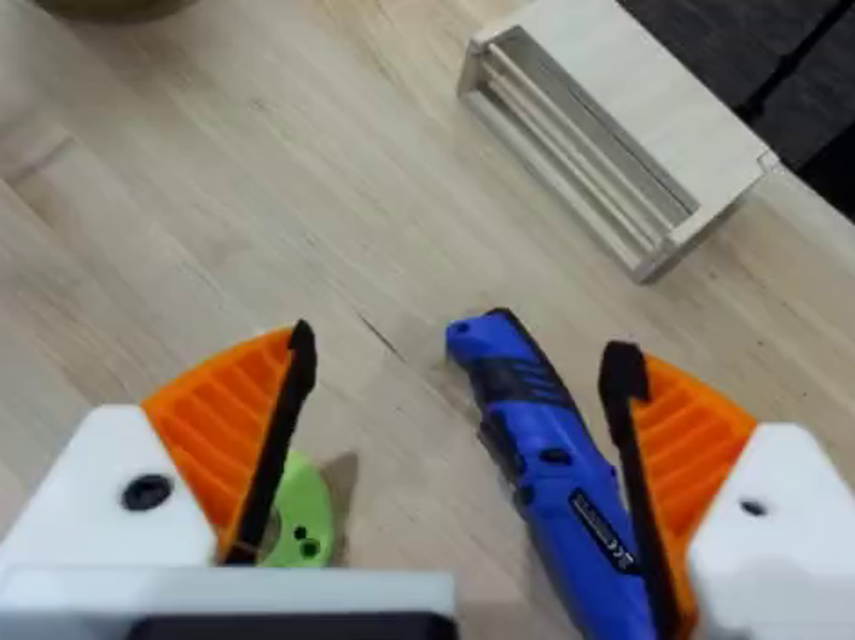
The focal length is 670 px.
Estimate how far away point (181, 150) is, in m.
0.409
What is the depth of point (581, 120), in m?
0.430
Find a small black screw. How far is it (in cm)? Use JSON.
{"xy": [148, 491], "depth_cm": 12.3}
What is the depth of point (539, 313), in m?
0.412
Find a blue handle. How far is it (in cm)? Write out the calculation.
Pixel: (535, 435)
Edges: (521, 504), (606, 462)
Span in the image = √((606 − 521)² + (504 − 462)²) = 95 px
True span ≈ 4.9 cm
Distance from the camera = focal length × true span / span in the image = 670 × 4.9 / 95 = 34.6 cm
